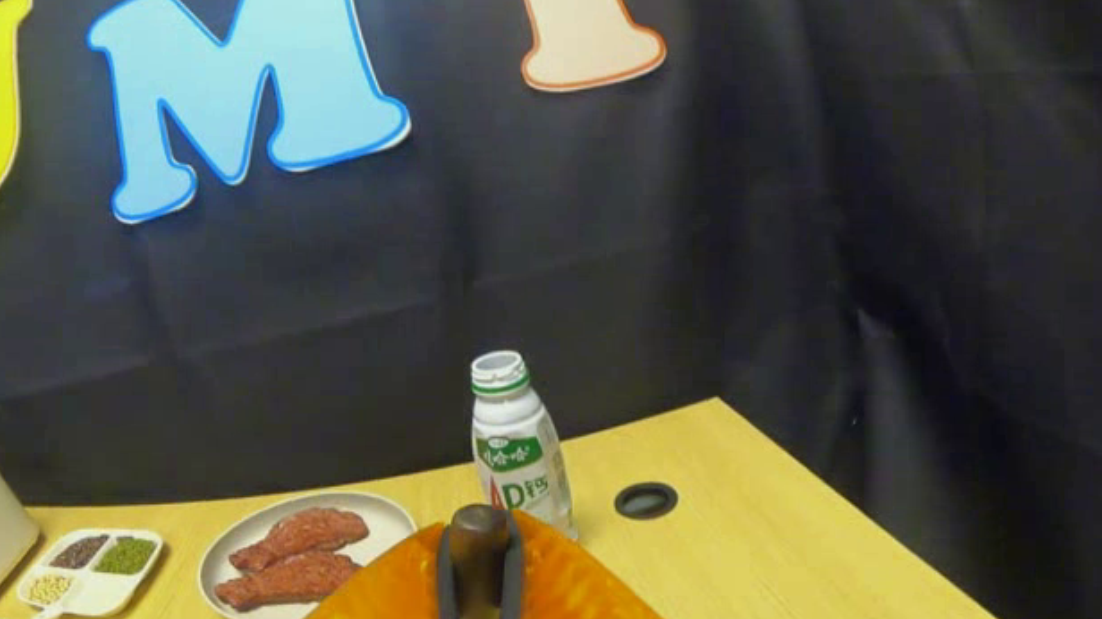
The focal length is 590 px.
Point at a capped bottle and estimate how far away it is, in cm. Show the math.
Pixel: (519, 442)
Edge pixels: (474, 459), (558, 440)
Size in the image = √((558 − 474)² + (459 − 440)²) = 86 px
True size ≈ 5.8 cm
Distance from the camera = focal length × true size / size in the image = 590 × 5.8 / 86 = 39.8 cm
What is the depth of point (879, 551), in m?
0.309
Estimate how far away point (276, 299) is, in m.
0.606
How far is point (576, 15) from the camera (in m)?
0.566
